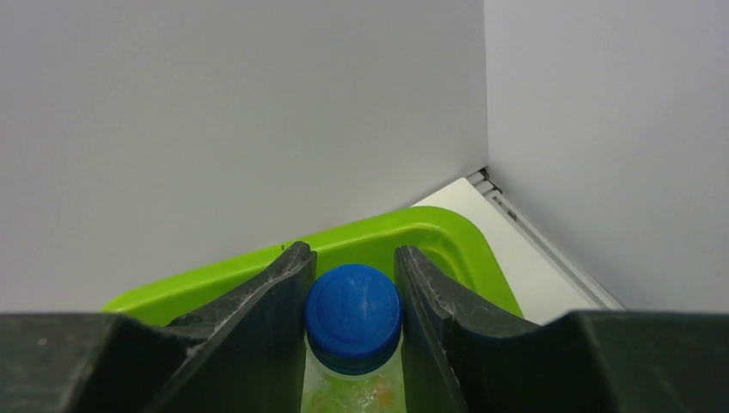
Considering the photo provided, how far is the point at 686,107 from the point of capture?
1.097ft

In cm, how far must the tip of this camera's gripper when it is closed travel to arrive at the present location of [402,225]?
11.2

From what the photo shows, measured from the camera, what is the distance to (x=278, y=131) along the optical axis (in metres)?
0.514

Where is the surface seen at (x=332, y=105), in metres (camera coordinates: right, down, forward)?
(-0.041, -0.141, 0.523)

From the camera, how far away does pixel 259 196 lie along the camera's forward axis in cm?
57.1

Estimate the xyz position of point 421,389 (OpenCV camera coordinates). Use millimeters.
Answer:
(14, 43, 87)

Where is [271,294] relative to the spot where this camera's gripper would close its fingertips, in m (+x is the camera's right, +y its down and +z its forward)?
(-0.019, 0.003, -0.058)

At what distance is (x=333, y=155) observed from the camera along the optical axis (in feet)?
1.901

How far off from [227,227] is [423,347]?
54.8cm

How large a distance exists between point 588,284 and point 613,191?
0.589 feet

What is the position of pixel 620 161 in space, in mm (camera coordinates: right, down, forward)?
(303, -52, 432)

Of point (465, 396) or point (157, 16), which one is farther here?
point (157, 16)

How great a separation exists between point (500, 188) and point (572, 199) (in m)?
0.199

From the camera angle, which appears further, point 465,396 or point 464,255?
point 464,255

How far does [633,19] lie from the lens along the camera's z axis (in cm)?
34.0

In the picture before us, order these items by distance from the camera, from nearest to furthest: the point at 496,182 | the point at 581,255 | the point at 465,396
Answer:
1. the point at 465,396
2. the point at 581,255
3. the point at 496,182

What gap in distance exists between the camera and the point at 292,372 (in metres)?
0.101

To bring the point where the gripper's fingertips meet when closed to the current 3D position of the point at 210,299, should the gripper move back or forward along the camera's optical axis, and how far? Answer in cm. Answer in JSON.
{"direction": "forward", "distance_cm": 13.2}

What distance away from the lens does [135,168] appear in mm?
465

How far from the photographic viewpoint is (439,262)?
0.258 m

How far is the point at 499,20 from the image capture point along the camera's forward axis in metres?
0.507

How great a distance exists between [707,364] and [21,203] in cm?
59.1

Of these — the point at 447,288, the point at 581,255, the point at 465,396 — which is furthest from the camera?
the point at 581,255

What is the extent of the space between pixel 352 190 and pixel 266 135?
0.189 meters

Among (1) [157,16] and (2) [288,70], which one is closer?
(1) [157,16]

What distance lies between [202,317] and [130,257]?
0.567 m

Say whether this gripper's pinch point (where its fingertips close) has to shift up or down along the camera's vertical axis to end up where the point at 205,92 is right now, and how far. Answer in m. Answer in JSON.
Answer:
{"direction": "up", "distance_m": 0.153}
